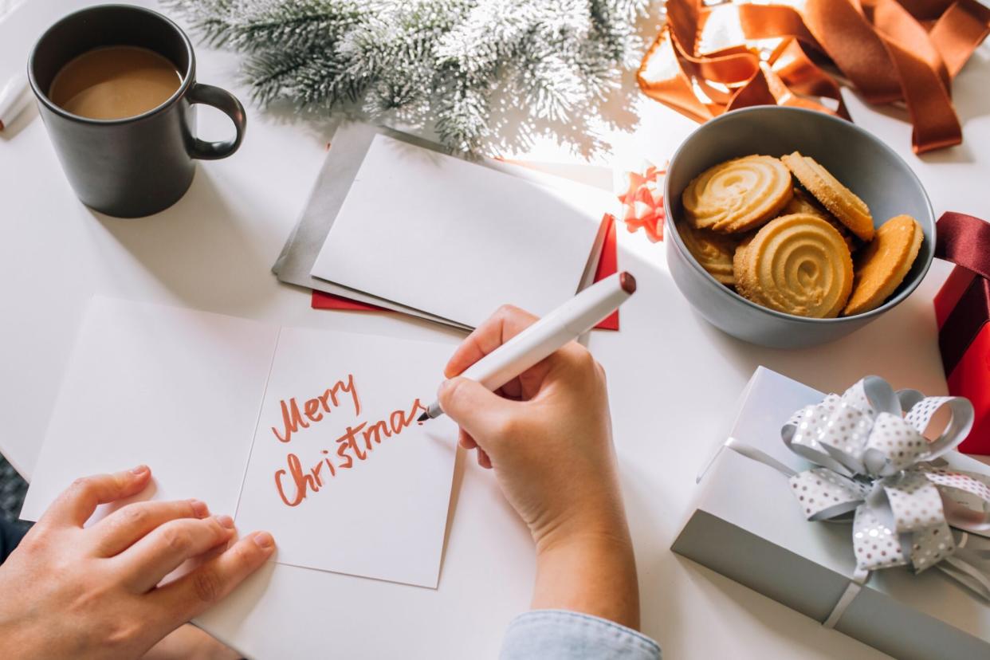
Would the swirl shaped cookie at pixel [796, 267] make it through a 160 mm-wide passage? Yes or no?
Yes
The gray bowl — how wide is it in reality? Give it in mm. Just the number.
156
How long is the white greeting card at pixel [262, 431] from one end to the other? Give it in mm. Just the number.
231
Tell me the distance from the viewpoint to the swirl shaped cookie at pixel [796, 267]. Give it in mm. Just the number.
699
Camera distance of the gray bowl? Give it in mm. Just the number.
759
